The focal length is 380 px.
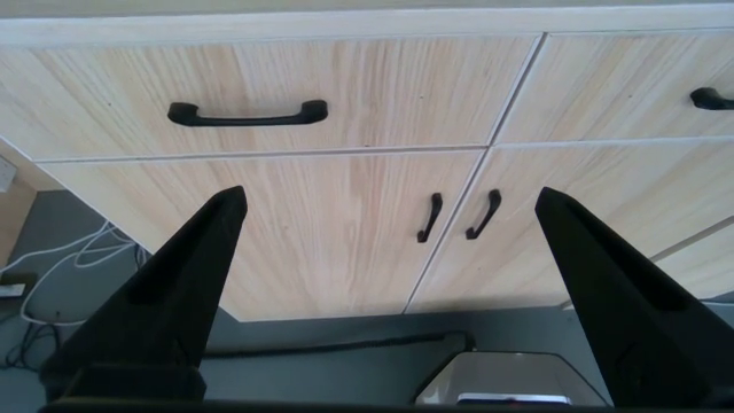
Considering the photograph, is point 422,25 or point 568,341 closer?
point 422,25

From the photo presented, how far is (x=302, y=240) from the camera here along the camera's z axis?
0.55 m

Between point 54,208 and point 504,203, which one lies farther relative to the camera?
point 54,208

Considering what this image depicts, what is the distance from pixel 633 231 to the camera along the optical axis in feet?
2.01

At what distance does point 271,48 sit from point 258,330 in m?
0.88

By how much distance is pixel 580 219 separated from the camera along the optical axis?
0.351 feet

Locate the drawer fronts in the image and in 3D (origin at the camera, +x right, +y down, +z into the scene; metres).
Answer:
(345, 79), at (-0.018, -0.101, 0.297)

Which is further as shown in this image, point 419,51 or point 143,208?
point 143,208

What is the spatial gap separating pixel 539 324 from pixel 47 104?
1.12m

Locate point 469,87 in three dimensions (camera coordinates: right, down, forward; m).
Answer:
(0.082, -0.100, 0.313)

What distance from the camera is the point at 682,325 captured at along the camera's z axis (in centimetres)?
7.7

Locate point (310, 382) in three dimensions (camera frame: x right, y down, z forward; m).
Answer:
(-0.146, 0.427, 0.960)

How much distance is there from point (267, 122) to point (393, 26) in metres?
0.12

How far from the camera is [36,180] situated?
1.10 m

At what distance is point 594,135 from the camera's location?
0.38m

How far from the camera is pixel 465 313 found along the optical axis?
3.482 feet

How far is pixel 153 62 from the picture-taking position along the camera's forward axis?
27.2cm

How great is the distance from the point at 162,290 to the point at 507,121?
1.095 ft
